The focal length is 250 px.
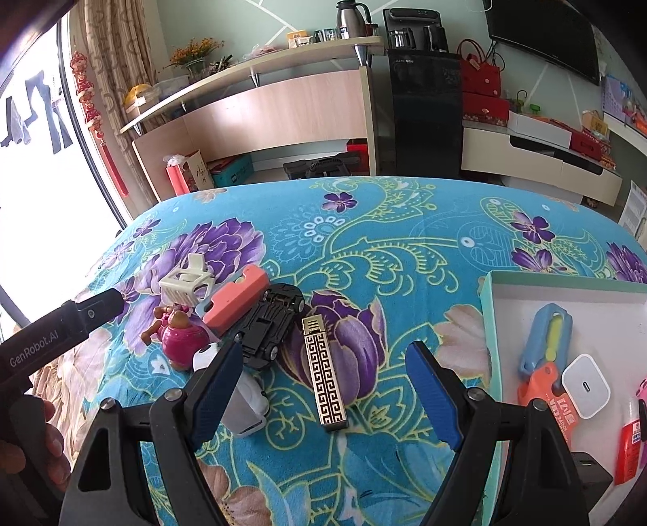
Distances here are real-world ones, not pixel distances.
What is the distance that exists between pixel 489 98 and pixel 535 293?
4.394 ft

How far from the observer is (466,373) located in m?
0.14

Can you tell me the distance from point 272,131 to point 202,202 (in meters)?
1.11

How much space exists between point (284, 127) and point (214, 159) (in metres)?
0.56

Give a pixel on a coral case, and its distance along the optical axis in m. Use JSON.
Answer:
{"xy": [238, 298], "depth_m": 0.196}

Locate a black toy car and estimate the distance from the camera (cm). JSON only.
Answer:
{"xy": [273, 324], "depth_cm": 17.1}

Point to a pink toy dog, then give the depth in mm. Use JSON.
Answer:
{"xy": [177, 333], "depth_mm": 159}

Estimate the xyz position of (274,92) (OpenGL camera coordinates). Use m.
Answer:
(-0.258, 1.008, -1.052)

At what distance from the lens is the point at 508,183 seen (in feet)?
3.36

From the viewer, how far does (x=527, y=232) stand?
0.691ft

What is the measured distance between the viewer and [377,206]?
0.28 m

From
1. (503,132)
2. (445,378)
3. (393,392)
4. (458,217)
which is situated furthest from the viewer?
(503,132)

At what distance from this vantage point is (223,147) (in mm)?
1360

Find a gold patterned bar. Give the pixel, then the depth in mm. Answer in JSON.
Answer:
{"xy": [325, 374], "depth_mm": 143}

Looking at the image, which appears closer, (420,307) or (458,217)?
(420,307)

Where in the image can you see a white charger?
(584, 390)

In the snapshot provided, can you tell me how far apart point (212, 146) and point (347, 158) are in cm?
91.4

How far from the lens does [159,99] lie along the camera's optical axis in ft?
2.96

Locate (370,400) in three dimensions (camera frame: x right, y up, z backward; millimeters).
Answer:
(31, -78, -143)

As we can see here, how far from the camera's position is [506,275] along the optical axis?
155mm

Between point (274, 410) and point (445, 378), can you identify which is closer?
point (445, 378)

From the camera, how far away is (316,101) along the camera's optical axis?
3.498 ft
